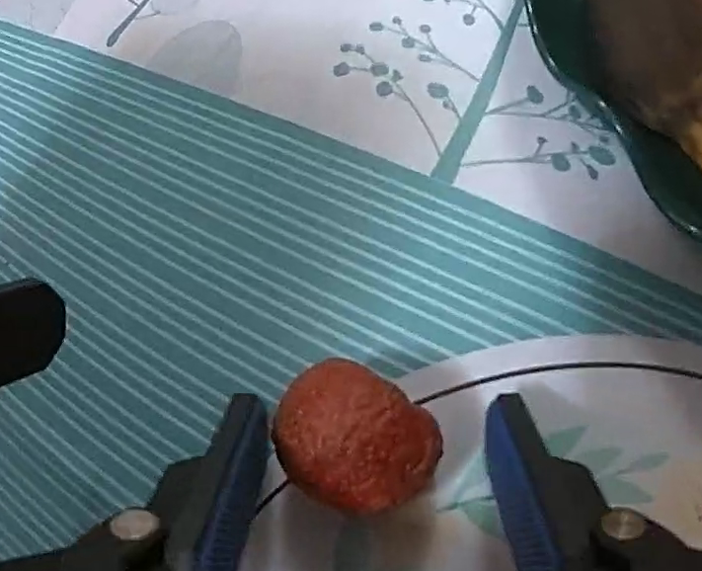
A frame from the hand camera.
| sensor-to-surface at (6,380) distance (m) | 0.097 |
| depth at the surface at (212,195) (m) | 0.158 |
| the surface at (394,399) camera range (m) | 0.108 |
| farther target (the surface at (121,292), the surface at (312,536)) | surface at (121,292) |
